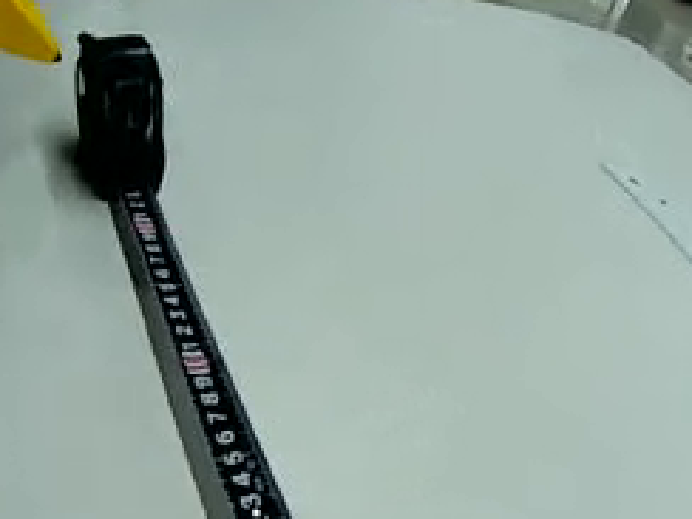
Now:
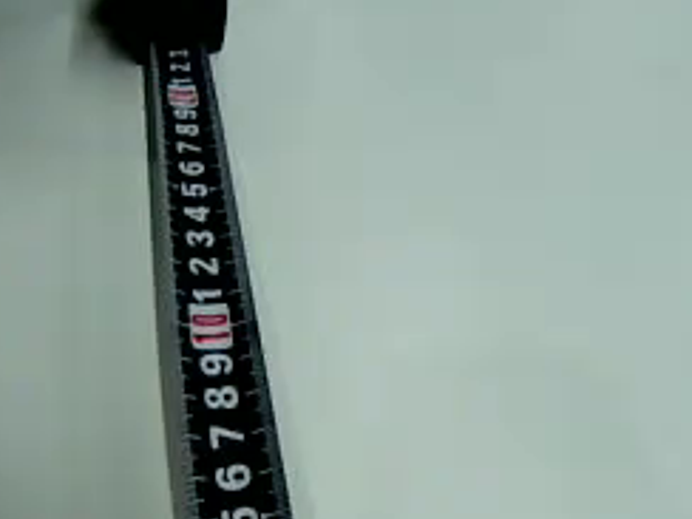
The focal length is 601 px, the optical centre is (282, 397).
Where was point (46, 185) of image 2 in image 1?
[51, 289]
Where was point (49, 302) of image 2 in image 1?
[70, 365]
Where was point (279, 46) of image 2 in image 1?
[194, 192]
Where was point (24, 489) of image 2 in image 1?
[73, 477]
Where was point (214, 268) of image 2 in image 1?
[179, 340]
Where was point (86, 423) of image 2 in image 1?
[109, 436]
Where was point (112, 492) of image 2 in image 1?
[132, 473]
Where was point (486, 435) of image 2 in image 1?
[347, 426]
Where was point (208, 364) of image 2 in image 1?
[186, 393]
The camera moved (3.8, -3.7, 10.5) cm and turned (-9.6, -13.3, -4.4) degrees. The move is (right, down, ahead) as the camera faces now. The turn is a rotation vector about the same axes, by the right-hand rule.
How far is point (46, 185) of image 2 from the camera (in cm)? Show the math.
Same point in image 1: (51, 289)
Lens distortion: too large to triangulate
Estimated depth ≈ 18.8 cm
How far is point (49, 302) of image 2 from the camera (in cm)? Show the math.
Same point in image 1: (70, 365)
Lens distortion: too large to triangulate
Estimated depth ≈ 16.9 cm
